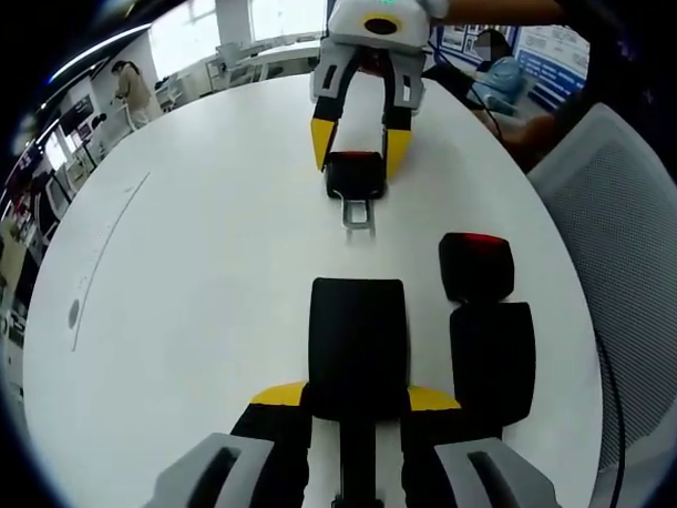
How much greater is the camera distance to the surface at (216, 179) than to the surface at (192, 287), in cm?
Approximately 7.5 cm
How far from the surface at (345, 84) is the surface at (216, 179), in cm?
Approximately 17.0 cm
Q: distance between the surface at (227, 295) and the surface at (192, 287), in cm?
Approximately 3.7 cm
